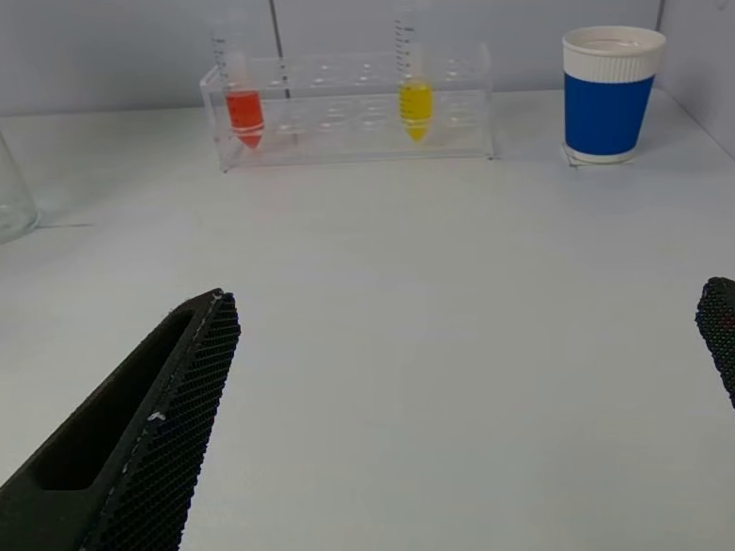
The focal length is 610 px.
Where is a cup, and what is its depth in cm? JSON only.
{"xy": [610, 54], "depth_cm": 43.9}
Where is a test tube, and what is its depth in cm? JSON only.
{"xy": [414, 107], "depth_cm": 50.4}
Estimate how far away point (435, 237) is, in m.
0.421
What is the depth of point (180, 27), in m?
0.627
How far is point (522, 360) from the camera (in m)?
0.319
